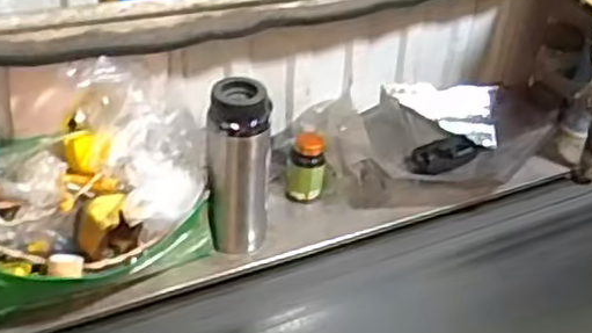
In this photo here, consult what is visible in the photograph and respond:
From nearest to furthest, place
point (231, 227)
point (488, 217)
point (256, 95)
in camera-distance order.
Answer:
point (256, 95), point (231, 227), point (488, 217)

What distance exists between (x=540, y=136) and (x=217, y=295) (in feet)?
1.818

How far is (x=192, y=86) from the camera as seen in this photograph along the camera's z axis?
3.458 ft

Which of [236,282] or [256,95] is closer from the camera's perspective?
[256,95]

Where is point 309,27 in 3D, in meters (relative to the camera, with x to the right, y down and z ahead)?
(0.020, -0.199, 1.087)

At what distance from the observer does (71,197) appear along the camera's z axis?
893 mm

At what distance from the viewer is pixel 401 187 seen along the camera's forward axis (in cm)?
113.3

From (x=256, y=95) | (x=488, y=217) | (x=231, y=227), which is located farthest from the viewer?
(x=488, y=217)

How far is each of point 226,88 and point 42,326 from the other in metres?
0.361

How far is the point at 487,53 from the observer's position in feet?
4.183

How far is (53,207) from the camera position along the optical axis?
872 millimetres

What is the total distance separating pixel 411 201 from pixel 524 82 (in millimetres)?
310

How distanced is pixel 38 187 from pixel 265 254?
1.035 ft

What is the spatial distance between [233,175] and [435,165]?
1.193ft

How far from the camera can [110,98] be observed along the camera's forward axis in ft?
3.050

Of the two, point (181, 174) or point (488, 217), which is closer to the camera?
point (181, 174)

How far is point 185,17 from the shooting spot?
93.3cm

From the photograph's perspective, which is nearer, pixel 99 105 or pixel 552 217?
pixel 99 105

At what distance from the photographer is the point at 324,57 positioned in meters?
1.133

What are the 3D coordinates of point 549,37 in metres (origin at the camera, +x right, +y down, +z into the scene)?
(0.407, -0.206, 1.200)

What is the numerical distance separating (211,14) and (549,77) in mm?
591

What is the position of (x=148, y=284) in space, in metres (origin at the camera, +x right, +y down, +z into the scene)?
(-0.186, 0.150, 0.941)

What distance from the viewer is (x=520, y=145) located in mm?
1157
